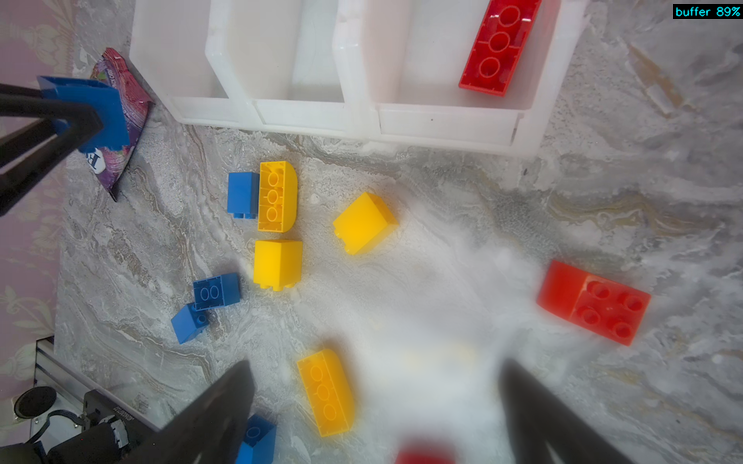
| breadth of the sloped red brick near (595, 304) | 0.031 metres |
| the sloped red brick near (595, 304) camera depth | 0.163 metres |
